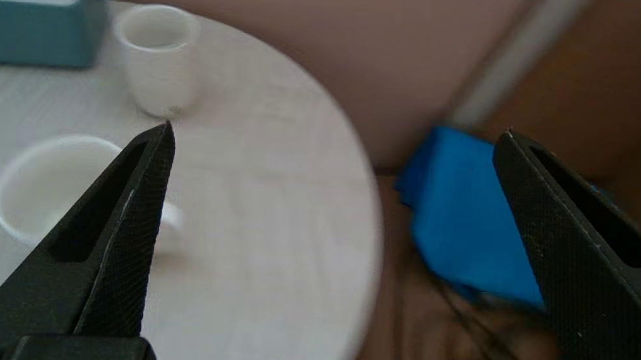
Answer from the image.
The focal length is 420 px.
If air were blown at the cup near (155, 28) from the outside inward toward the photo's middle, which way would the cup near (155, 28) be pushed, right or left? Right.
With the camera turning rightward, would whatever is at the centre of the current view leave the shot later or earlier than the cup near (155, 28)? Later.
